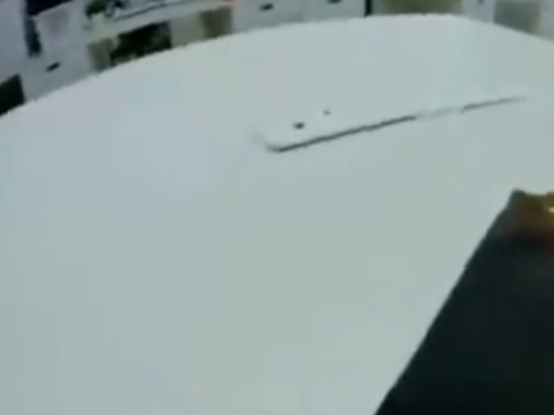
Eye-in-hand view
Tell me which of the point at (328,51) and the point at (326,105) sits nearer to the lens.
point at (326,105)
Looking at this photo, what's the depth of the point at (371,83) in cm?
40.0
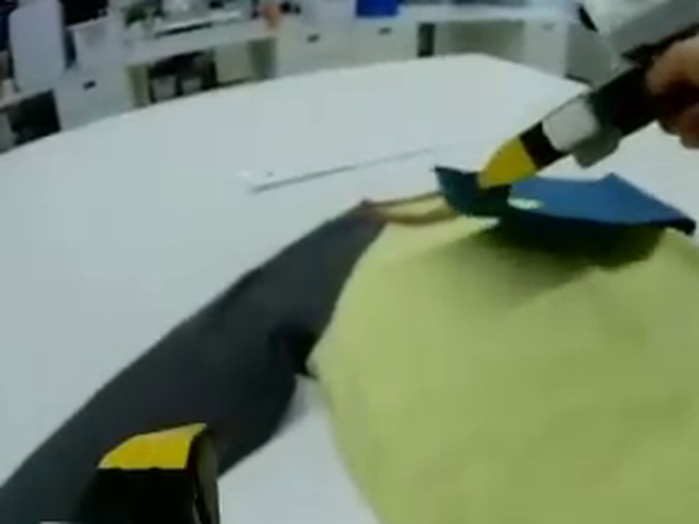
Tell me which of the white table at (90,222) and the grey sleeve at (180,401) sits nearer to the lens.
grey sleeve
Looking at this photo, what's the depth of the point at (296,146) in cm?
63.6
